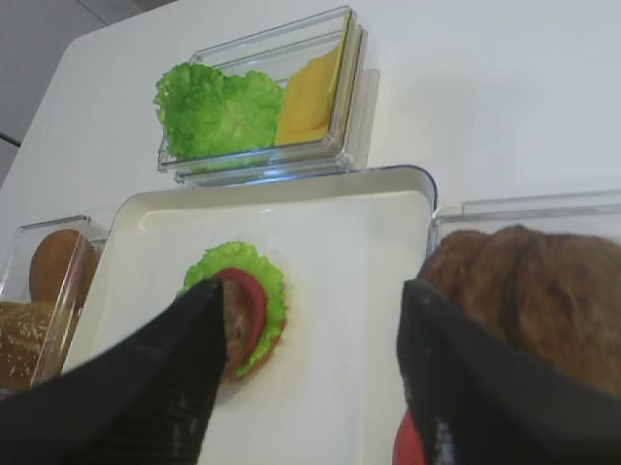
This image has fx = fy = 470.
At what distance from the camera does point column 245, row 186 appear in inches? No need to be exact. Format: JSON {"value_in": 18}
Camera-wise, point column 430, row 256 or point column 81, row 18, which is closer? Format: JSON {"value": "point column 430, row 256"}
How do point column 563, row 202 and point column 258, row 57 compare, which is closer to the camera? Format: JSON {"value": "point column 563, row 202"}
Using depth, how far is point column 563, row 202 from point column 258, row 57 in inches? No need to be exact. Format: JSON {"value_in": 13}
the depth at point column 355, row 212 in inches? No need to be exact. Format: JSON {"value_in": 16}
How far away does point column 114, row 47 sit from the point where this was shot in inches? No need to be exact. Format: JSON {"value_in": 30}
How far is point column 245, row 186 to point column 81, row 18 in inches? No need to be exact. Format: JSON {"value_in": 39}
